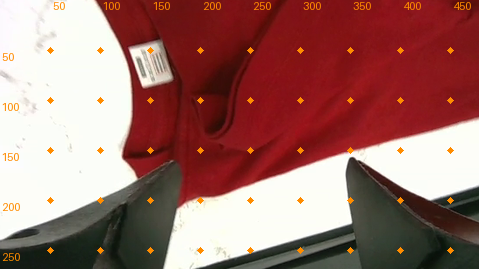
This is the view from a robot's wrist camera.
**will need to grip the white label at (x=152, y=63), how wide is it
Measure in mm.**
Maybe 21 millimeters.

